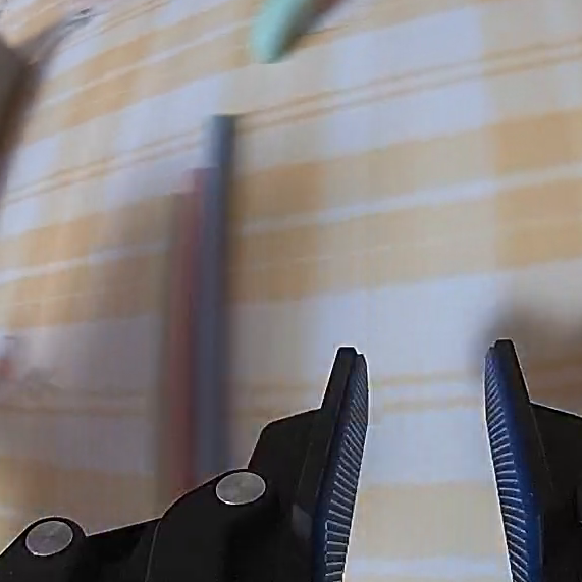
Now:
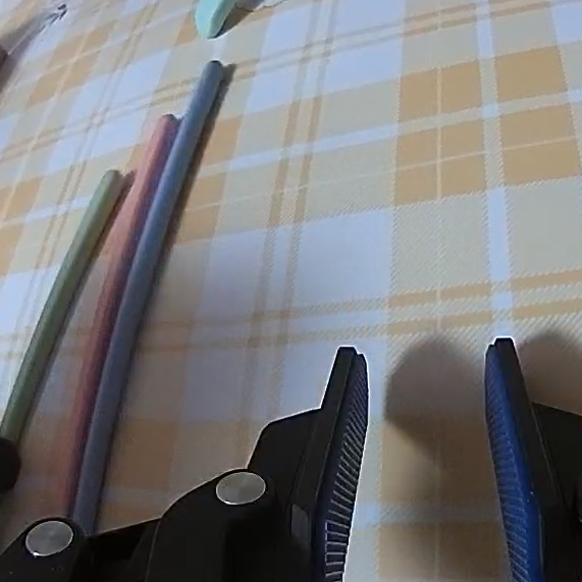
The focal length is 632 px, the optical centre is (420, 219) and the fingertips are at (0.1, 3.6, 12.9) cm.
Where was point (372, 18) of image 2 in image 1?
[444, 51]
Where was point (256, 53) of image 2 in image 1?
[319, 82]
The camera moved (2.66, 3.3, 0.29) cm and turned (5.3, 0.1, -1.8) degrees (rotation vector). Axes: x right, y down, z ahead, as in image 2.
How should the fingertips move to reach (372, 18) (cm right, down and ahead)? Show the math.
In image 1: (444, 51)
Lens distortion: small
Without the rotation = (444, 51) rotated by (-5.3, -0.1, 1.8) degrees = (447, 113)
Disparity in y = 113 - 18 = 95 px
Pixels from centre = 113 - 219 = -106 px
Depth = (focal length * move down - pixels from centre * move ahead) / disparity = (632 * 3.3 - (-106) * 0.29) / 95 = (2085.6 - (-30.74)) / 95 = 2116.34 / 95 = 22.3 cm
Right of the camera: about -1.8 cm
Down from the camera: about -7.4 cm
Offset = (right, down, depth) - fingertips = (-1.8, -7.4, 22.3) - (0.1, 3.6, 12.9) = (-1.9, -11.0, 9.4) cm
If I closed now, would that point be between the fingertips? no
